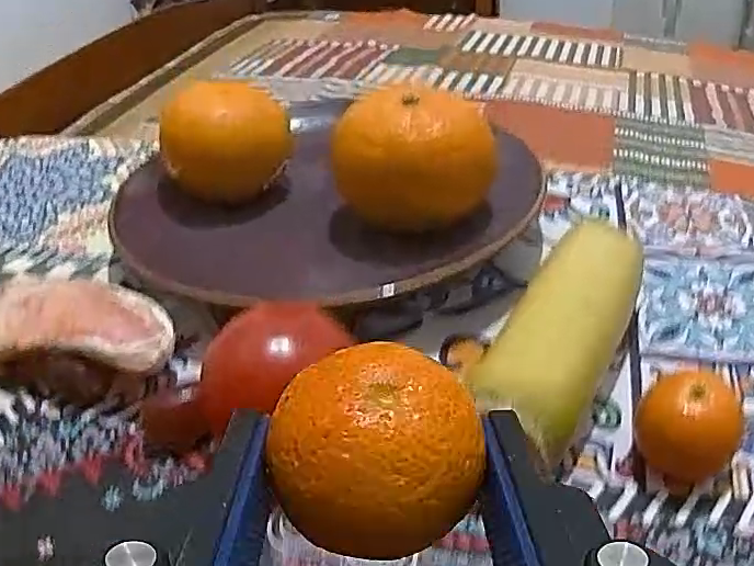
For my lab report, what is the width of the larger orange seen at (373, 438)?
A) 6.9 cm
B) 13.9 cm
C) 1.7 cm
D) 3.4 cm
D
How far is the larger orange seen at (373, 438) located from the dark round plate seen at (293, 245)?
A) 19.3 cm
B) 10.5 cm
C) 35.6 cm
A
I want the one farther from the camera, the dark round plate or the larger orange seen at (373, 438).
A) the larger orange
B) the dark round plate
B
